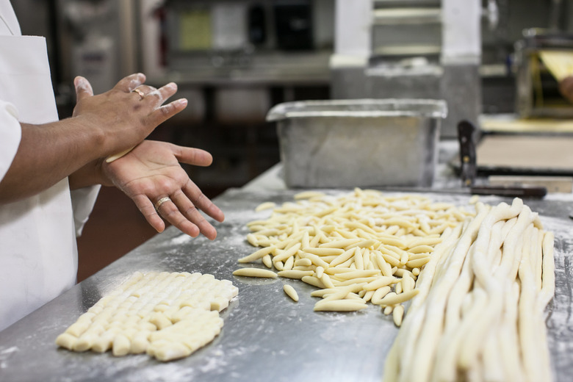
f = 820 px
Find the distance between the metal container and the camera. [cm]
146 cm
